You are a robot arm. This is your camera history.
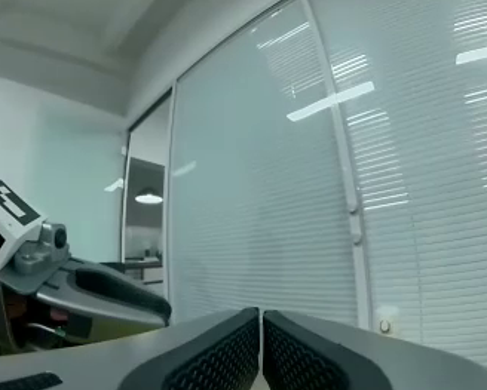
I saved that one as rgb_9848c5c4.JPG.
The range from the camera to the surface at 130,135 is 211cm.
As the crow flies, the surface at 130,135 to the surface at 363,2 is 218cm.
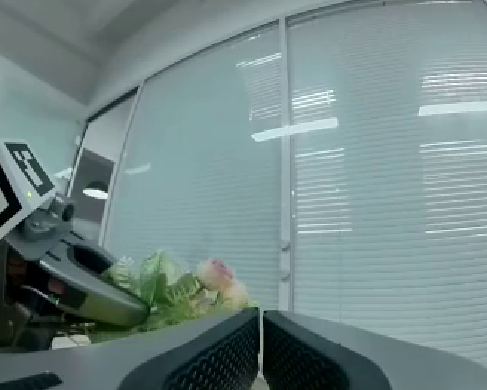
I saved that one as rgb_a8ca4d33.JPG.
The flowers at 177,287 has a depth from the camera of 19cm.
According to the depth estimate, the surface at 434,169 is 55cm from the camera.
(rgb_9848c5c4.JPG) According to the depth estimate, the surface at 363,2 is 71cm from the camera.
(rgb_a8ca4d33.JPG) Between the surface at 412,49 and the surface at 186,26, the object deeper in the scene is the surface at 186,26.
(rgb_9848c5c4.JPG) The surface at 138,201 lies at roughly 198cm from the camera.
